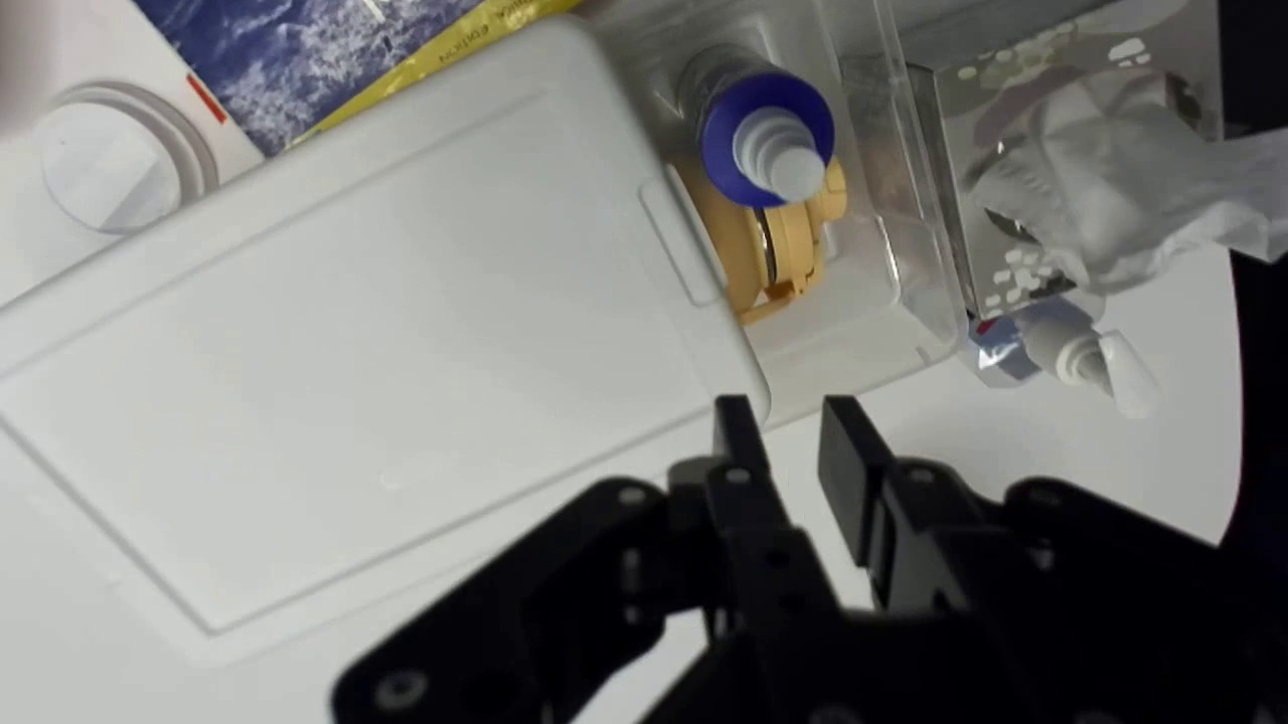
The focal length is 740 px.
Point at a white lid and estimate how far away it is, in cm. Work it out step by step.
Position in the image: (776, 152)
Edges: (754, 183), (808, 128)
Size in pixels = √((808 - 754)² + (183 - 128)²) = 77 px
Actual size ≈ 2.5 cm
Depth = focal length × actual size / size in pixels = 740 × 2.5 / 77 = 24.0 cm
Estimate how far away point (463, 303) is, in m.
0.312
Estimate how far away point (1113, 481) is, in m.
0.534
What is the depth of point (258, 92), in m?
0.344
